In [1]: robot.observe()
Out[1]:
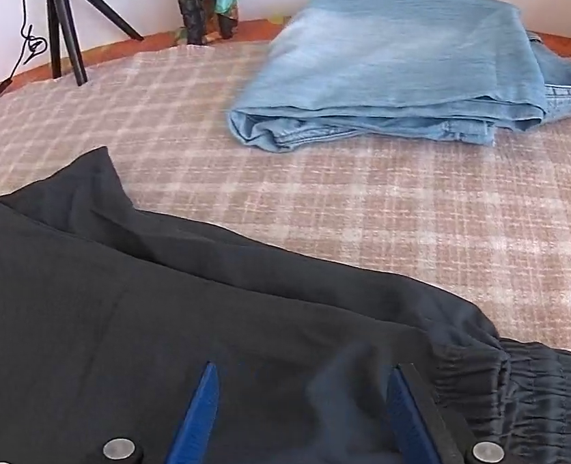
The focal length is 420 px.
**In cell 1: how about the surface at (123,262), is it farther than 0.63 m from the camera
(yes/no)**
no

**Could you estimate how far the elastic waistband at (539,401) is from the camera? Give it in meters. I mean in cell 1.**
0.151

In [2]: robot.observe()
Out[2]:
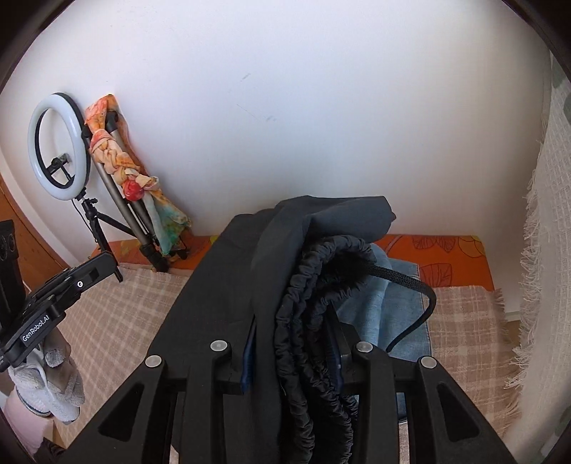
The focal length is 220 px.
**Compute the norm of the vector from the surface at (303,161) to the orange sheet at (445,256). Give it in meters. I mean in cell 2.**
0.225

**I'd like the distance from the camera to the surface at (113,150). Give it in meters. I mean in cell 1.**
0.379

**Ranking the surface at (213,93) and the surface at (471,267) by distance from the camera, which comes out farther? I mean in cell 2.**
surface at (471,267)

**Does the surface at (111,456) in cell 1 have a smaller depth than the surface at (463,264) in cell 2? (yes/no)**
yes

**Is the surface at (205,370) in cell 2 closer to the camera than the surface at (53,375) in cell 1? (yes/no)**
yes

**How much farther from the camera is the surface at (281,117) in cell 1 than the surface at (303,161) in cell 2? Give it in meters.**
0.095

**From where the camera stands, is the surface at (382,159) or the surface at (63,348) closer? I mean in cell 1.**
surface at (63,348)

